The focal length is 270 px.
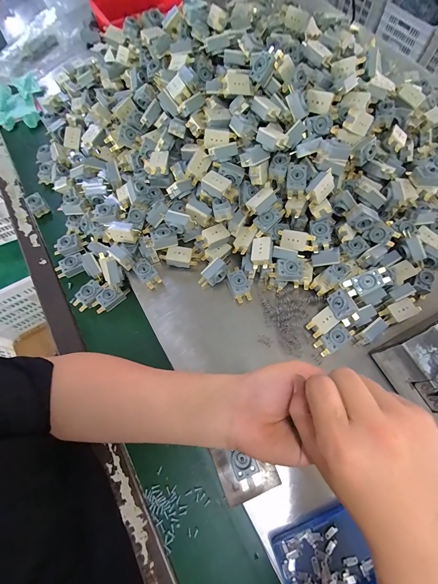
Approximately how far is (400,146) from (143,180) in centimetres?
40.6

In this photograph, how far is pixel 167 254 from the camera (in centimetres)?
42.4

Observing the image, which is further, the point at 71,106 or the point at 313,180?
the point at 71,106

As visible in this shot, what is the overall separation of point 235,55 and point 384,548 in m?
0.622

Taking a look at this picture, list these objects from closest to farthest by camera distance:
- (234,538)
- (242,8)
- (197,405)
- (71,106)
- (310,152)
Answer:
(197,405) < (234,538) < (310,152) < (242,8) < (71,106)

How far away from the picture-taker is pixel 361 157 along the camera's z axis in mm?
401

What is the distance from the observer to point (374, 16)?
183.0cm

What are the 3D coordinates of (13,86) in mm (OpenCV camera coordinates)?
(-476, -475, 635)

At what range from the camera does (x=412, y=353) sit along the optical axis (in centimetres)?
31.1

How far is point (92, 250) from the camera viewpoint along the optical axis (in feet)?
1.491

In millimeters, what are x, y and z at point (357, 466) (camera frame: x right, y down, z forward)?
(81, 102, 161)

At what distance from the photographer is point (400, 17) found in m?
1.697

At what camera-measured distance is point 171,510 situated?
1.101 feet

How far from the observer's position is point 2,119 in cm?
61.2

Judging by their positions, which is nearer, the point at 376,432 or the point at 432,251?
the point at 376,432

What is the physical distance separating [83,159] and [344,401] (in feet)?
1.843

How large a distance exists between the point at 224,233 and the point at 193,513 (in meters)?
0.371

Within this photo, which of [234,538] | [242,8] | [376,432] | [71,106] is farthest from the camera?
[71,106]

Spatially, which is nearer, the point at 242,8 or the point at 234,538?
the point at 234,538

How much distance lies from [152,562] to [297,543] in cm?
16.8

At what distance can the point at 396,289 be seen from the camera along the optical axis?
15.70 inches

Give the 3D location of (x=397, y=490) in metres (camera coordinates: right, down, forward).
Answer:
(0.105, 0.117, 0.161)

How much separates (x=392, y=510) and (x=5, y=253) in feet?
6.199
